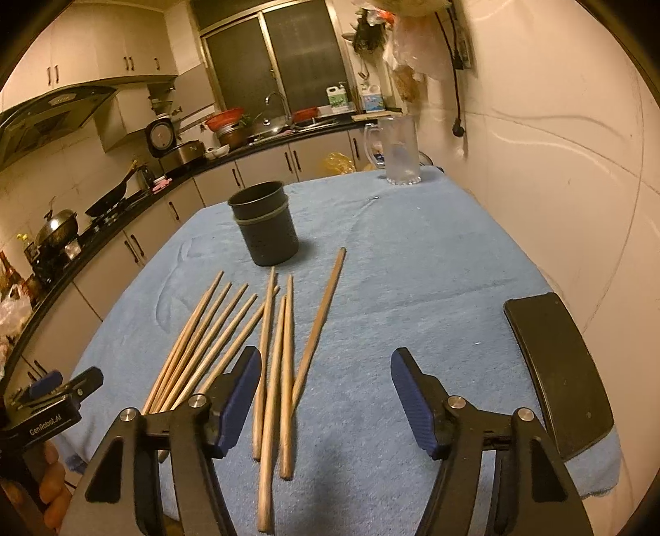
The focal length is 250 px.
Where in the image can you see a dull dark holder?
[266,226]

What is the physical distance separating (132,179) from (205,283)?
1.86 meters

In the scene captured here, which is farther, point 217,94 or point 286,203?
point 217,94

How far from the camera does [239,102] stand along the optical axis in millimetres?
1628

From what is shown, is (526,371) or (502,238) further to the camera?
(502,238)

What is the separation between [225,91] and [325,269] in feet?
7.21

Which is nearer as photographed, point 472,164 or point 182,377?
point 182,377

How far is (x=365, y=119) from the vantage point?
1211 mm

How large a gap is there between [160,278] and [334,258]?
33.8cm

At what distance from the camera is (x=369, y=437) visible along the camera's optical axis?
0.15 m

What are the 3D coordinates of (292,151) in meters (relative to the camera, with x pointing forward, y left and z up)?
(1.372, 0.200, 0.808)

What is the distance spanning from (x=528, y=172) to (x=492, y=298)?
0.34 metres

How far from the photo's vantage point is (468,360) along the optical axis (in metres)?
0.18

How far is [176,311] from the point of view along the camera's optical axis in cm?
31.6

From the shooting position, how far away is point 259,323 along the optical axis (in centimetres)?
26.8

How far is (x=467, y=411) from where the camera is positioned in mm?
68

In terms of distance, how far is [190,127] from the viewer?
165.1cm

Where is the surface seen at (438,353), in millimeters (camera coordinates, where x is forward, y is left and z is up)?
(192, -94, -57)
